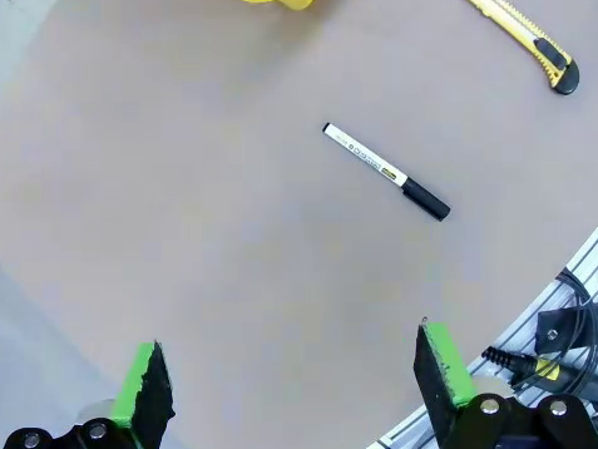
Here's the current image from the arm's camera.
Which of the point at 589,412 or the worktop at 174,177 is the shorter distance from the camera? The worktop at 174,177
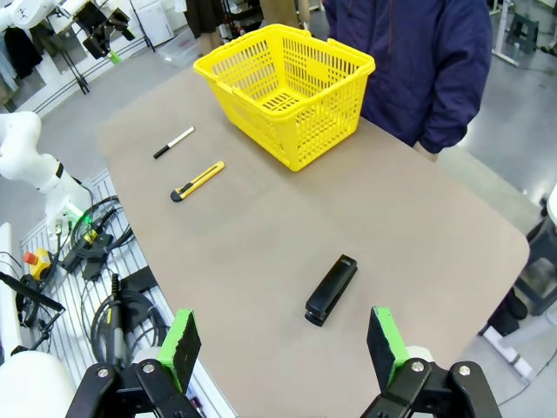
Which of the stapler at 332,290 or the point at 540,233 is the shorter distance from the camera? The stapler at 332,290
